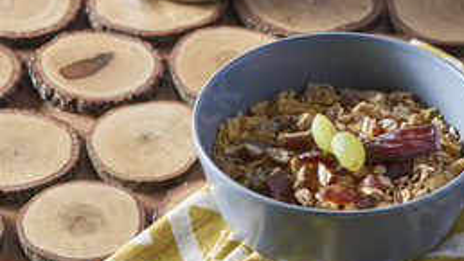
straight-line distance the granola cereal seen at (x=315, y=171) to the cross-section wood slice seen at (x=310, y=2): 186 mm
the granola cereal seen at (x=315, y=171) depth value: 923 mm
depth to point (x=277, y=231): 899 mm
camera-to-cross-section wood slice seen at (x=310, y=2) distance: 1092 mm
